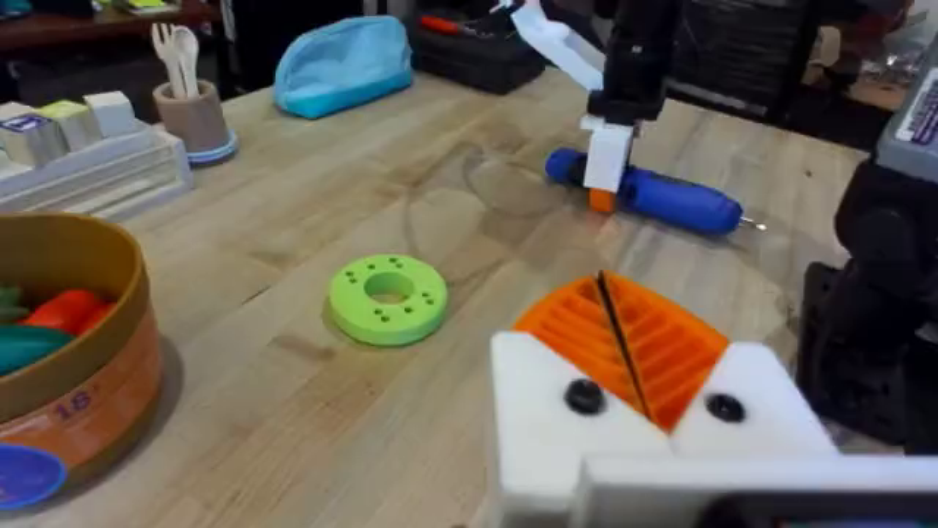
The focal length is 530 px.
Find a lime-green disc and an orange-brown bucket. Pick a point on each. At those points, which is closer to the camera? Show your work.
Lime-green disc: pixel (389, 286), depth ≈ 42.5 cm
Orange-brown bucket: pixel (79, 398), depth ≈ 24.6 cm
Comparison: 24.6 < 42.5
Answer: orange-brown bucket
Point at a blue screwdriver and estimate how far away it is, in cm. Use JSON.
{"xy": [685, 204], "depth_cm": 52.7}
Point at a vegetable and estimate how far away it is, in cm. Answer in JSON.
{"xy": [69, 308], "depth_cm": 29.8}
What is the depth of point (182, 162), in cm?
49.9
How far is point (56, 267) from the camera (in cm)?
32.0
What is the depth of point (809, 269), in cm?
50.5
